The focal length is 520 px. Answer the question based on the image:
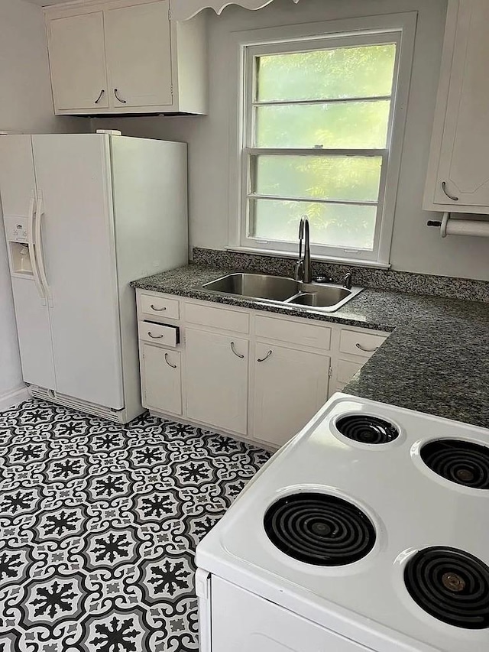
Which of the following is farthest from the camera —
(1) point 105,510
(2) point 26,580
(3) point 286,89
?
(3) point 286,89

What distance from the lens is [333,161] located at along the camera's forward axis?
292 centimetres

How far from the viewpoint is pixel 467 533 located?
0.94 metres

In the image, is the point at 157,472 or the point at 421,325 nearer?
the point at 421,325

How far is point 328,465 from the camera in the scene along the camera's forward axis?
1.14m

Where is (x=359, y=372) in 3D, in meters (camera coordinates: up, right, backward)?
(-0.15, 0.37, -1.66)

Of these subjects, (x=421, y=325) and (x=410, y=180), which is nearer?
(x=421, y=325)

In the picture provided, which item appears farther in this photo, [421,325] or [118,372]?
[118,372]

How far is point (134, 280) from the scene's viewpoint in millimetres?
2990

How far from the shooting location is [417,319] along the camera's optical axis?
2.31 meters

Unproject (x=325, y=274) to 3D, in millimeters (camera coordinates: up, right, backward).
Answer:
(296, 470, -3020)

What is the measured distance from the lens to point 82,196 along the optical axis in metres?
2.80

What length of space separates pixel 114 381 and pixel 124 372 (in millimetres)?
71

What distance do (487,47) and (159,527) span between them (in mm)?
2410

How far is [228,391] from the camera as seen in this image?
9.46ft

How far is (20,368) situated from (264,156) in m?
2.09

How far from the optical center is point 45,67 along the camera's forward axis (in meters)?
3.19

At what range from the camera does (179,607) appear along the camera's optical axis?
75.8 inches

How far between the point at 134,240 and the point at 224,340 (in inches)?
30.5

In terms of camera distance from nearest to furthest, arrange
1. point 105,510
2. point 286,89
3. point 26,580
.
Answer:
point 26,580 → point 105,510 → point 286,89

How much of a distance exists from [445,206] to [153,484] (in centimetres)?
191

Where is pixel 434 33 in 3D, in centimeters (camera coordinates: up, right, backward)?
(137, 89, -245)

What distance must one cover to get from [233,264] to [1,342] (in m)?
1.55
